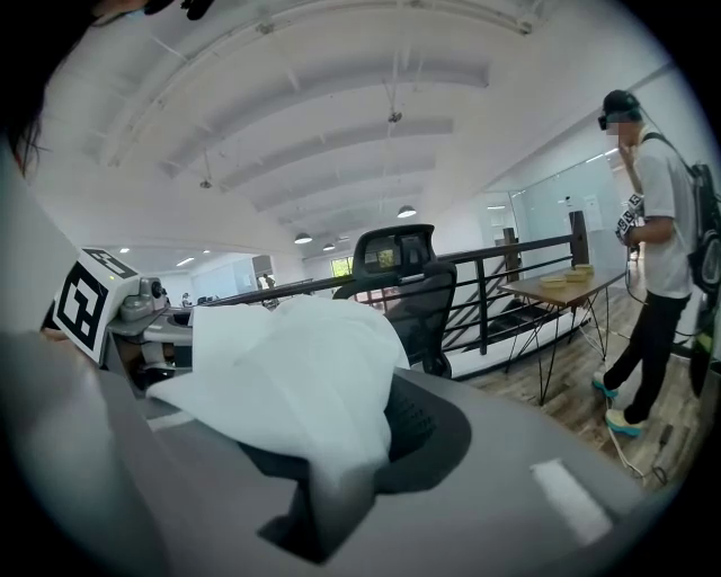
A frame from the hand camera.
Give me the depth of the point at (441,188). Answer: 432 cm.
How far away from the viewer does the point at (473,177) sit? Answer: The camera is 279 cm from the point at (473,177).
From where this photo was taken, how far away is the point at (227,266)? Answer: I'd estimate 490 cm.
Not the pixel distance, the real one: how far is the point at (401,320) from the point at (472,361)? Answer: 115 cm
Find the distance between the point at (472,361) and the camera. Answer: 127 cm or so.
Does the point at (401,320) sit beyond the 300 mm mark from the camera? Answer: yep
